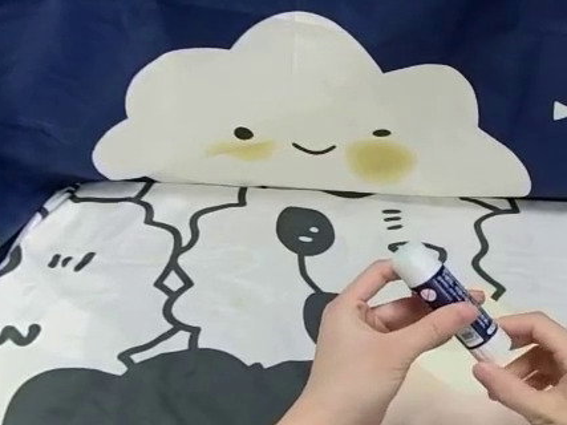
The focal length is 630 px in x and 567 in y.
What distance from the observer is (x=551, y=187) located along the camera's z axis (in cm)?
65.6

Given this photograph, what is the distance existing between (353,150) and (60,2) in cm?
29.6

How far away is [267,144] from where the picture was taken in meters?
0.723

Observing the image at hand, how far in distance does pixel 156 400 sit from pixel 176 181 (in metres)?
0.324

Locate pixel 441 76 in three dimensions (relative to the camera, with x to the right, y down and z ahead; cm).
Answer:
(14.6, -14.2, 58.1)

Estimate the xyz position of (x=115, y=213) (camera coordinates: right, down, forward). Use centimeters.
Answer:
(-17.8, 0.3, 77.5)

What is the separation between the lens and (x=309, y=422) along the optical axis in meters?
0.339

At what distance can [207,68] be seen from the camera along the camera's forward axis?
2.101 ft

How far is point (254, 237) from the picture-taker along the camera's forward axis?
0.715 m

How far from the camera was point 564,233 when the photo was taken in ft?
2.145

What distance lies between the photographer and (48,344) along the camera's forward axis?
64.0cm

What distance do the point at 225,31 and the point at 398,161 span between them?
0.226 metres

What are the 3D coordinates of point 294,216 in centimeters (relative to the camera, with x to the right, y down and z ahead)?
(1.4, 0.5, 73.9)

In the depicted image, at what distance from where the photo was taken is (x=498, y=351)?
354 millimetres

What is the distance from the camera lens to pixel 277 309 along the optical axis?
623 mm
